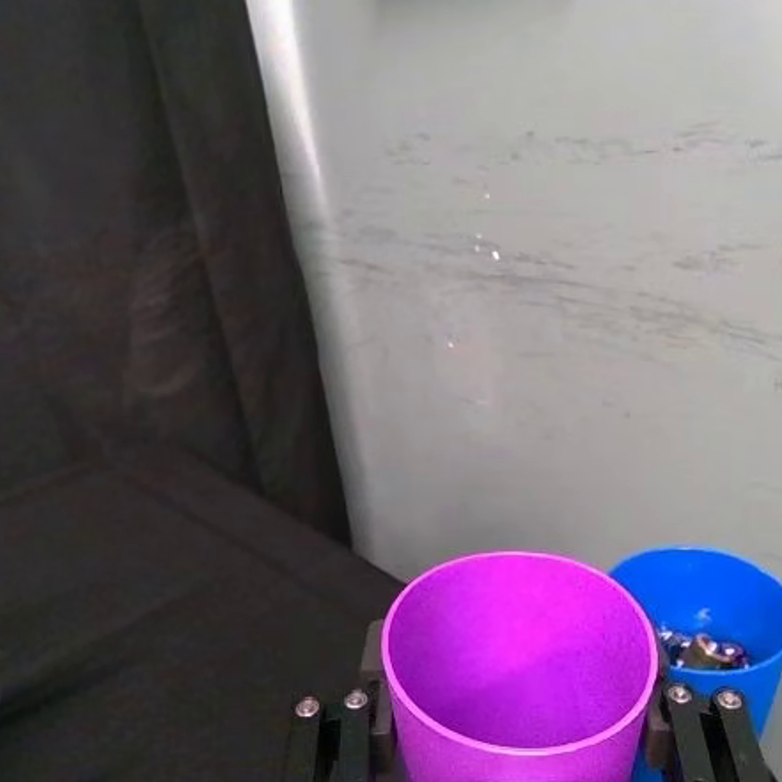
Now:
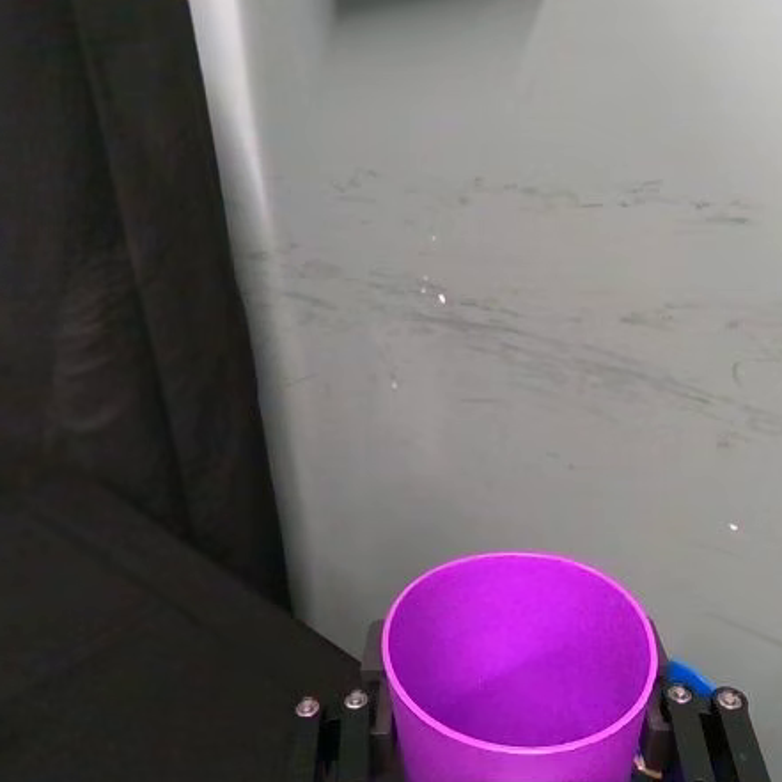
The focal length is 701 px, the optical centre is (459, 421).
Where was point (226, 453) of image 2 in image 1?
[290, 416]
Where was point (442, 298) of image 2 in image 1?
[496, 255]
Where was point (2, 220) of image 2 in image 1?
[79, 198]
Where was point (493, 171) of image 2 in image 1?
[544, 124]
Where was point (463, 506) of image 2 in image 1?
[521, 460]
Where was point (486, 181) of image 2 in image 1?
[537, 135]
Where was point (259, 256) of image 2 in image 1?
[315, 225]
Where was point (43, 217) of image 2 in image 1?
[115, 193]
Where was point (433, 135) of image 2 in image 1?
[483, 92]
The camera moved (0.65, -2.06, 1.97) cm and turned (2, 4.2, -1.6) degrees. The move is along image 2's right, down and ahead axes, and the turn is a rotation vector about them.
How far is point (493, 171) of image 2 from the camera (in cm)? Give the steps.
In image 1: (544, 124)
Lens distortion: small
Corrected for the turn = (544, 124) rotated by (-2, -4.2, 1.6) degrees = (499, 156)
Shift in y = 156 − 171 = -15 px
Pixels from centre = 156 − 421 = -265 px
Depth = (focal length × move down − pixels from centre × move ahead) ÷ shift = (701 × (-2.06) − (-265) × 1.97) ÷ (-15) = (-1444.06 − (-522.05)) ÷ (-15) = -922.01 ÷ (-15) = 61.5 cm
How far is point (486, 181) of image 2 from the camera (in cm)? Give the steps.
In image 1: (537, 135)
Lens distortion: small
Corrected for the turn = (537, 135) rotated by (-2, -4.2, 1.6) degrees = (492, 166)
Shift in y = 166 − 181 = -15 px
Pixels from centre = 166 − 421 = -255 px
Depth = (focal length × move down − pixels from centre × move ahead) ÷ shift = (701 × (-2.06) − (-255) × 1.97) ÷ (-15) = (-1444.06 − (-502.35)) ÷ (-15) = -941.71 ÷ (-15) = 62.8 cm
